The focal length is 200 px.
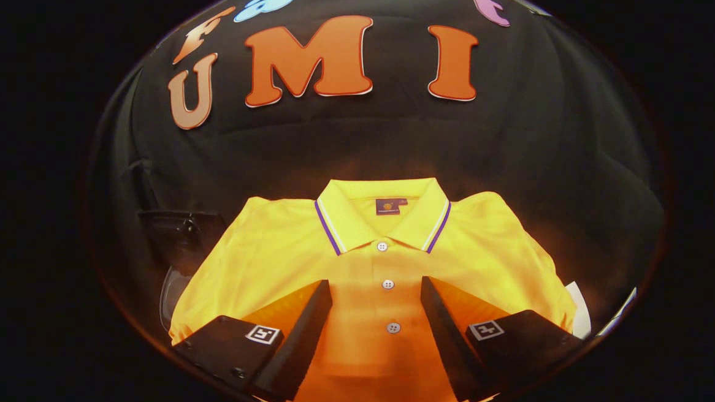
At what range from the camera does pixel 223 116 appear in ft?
1.639

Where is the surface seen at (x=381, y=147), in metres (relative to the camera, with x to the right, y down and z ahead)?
(0.071, -0.184, 0.586)

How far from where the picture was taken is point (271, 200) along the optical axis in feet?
2.275

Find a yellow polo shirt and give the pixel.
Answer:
(271, 262)

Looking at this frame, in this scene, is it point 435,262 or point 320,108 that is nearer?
point 435,262

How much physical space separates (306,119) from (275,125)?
10.1 centimetres

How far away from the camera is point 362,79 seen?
463 millimetres

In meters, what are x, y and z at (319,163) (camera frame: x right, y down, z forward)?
(-0.120, -0.133, 0.616)

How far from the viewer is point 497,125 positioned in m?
0.528

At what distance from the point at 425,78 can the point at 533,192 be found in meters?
0.767

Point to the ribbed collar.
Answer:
(349,217)

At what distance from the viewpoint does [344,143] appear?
0.577m

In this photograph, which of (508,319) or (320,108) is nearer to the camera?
(508,319)

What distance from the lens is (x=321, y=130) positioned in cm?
55.2

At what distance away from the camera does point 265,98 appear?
0.480 metres

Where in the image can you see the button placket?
(389,284)

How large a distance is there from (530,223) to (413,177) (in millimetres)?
753

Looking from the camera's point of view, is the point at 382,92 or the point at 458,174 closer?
the point at 382,92

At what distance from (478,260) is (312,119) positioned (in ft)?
1.831

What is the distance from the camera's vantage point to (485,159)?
60.2 centimetres
